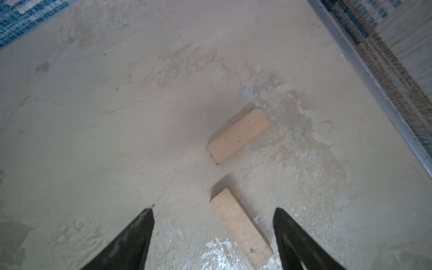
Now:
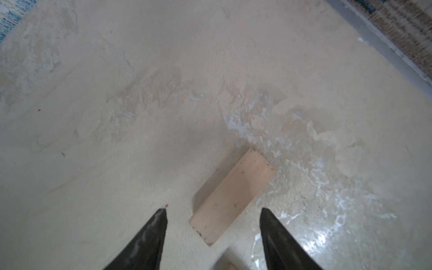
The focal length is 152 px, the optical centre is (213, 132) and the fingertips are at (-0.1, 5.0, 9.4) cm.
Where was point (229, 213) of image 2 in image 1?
[234, 145]
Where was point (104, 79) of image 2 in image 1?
[159, 43]
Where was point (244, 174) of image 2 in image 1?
[249, 122]
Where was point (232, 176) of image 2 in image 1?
[241, 122]
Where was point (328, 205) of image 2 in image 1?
[301, 157]
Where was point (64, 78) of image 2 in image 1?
[128, 36]
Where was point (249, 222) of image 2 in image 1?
[245, 160]
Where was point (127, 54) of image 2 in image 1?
[180, 29]
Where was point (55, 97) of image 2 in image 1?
[119, 48]
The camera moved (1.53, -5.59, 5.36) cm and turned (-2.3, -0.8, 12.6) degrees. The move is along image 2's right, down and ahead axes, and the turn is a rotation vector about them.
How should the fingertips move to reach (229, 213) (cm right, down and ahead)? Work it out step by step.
Match in image 1: (234, 145)
Lens distortion: small
With the camera's turn undone = (234, 145) rotated by (2.3, 0.8, -12.6) degrees = (238, 134)
Parallax in y = 134 - 213 = -79 px
Pixels from centre = 134 - 132 = 2 px
Depth = (focal length * move down - pixels from centre * move ahead) / parallax = (152 * (-5.59) - 2 * 5.36) / (-79) = (-849.68 - 10.72) / (-79) = -860.4 / (-79) = 10.9 cm
Right of the camera ~ 1.1 cm
Down from the camera ~ 5.4 cm
From the fingertips = (right, down, depth) - fingertips = (1.1, 5.4, 10.9) - (-0.1, 5.0, 9.4) = (1.2, 0.4, 1.5) cm
Between the fingers? maybe
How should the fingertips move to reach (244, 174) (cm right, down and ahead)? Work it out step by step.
Match in image 1: (249, 122)
Lens distortion: small
With the camera's turn undone = (249, 122) rotated by (2.3, 0.8, -12.6) degrees = (248, 108)
Parallax in y = 108 - 174 = -66 px
Pixels from centre = 108 - 132 = -24 px
Depth = (focal length * move down - pixels from centre * move ahead) / parallax = (152 * (-5.59) - (-24) * 5.36) / (-66) = (-849.68 - (-128.64)) / (-66) = -721.04 / (-66) = 10.9 cm
Right of the camera ~ 2.2 cm
Down from the camera ~ 2.8 cm
From the fingertips = (right, down, depth) - fingertips = (2.2, 2.8, 10.9) - (-0.1, 5.0, 9.4) = (2.3, -2.2, 1.5) cm
Between the fingers? no
